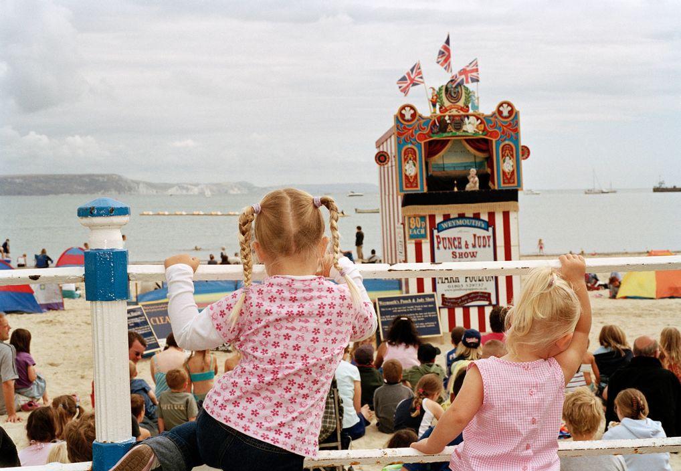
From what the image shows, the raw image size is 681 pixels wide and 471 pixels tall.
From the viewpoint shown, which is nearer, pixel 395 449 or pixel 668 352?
pixel 395 449

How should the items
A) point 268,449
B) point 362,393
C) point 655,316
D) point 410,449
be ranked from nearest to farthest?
point 268,449 → point 410,449 → point 362,393 → point 655,316

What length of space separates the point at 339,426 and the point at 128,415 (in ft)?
2.28

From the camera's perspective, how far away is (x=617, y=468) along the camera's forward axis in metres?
3.00

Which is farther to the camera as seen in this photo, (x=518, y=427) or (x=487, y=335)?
(x=487, y=335)

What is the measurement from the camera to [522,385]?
212 centimetres

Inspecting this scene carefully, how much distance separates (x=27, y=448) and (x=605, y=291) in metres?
14.7

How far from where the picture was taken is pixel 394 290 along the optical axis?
44.7ft

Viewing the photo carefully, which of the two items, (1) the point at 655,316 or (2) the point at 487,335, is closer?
(2) the point at 487,335

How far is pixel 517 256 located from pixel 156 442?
1026 centimetres

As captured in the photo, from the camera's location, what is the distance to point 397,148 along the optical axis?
11.6 meters

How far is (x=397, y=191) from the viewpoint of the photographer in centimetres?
1200

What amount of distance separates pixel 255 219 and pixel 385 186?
12533mm

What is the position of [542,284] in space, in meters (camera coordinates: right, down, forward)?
(0.58, 0.14, 2.09)

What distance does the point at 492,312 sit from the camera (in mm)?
5656

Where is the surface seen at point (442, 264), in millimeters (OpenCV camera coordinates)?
(351, 100, 2521)

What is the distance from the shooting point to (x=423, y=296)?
1135 centimetres

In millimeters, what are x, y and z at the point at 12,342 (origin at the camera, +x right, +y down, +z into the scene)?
(-3159, 1034, 7059)

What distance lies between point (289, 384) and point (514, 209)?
10.2 meters

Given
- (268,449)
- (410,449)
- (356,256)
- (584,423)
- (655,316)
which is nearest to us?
(268,449)

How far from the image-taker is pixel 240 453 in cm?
202

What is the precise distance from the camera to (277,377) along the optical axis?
2.03 metres

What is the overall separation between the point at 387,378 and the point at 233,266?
12.2 feet
